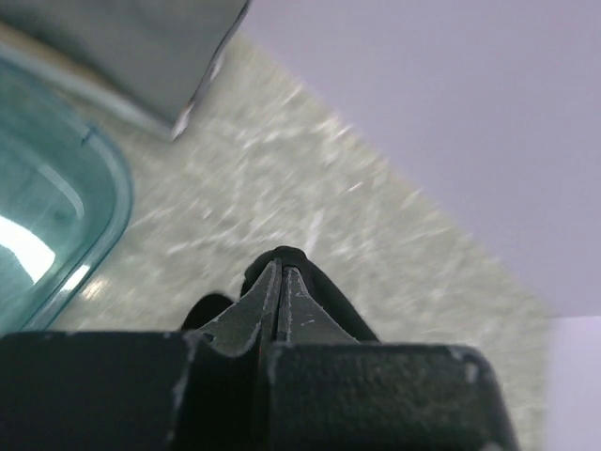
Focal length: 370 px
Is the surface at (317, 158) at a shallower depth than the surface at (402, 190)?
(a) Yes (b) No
a
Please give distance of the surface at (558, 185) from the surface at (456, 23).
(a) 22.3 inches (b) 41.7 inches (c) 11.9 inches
c
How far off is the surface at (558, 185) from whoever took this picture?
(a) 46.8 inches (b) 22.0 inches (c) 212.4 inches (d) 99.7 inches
b
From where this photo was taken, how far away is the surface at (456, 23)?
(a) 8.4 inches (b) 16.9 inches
b
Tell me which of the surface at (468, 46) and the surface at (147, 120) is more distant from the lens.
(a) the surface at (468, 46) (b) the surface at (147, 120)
a
